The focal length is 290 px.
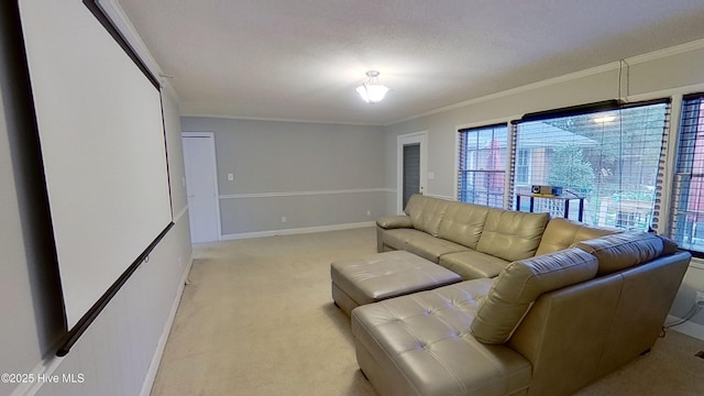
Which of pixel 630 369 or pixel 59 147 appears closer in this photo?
pixel 59 147

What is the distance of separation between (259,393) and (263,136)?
4.48m

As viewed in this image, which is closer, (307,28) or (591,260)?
(591,260)

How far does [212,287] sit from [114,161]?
7.34ft

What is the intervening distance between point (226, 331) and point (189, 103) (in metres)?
3.33

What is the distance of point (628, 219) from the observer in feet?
8.95

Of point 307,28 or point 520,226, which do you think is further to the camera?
point 520,226

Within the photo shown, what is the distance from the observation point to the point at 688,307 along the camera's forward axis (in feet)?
7.62

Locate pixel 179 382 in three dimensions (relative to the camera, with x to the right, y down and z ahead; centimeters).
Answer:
(-109, 117, 184)

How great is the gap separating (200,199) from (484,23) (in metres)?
4.97

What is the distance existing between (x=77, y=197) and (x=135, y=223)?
28.1 inches

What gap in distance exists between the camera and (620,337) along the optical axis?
5.62 ft

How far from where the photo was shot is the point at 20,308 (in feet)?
2.52

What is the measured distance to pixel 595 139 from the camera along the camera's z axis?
2941 millimetres

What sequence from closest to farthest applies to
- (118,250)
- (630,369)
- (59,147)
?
(59,147), (118,250), (630,369)

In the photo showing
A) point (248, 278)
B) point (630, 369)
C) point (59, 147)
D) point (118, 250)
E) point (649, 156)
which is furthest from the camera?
point (248, 278)

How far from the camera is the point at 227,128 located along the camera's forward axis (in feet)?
17.0

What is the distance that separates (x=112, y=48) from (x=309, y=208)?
457 centimetres

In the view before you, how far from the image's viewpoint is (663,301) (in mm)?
1858

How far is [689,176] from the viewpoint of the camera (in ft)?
7.57

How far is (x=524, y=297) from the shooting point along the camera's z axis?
4.29 feet

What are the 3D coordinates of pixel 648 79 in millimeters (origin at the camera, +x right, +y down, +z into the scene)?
(2550, -1017, 2498)

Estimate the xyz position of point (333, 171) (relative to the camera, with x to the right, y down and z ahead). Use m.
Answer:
(-0.38, -0.56, 6.06)
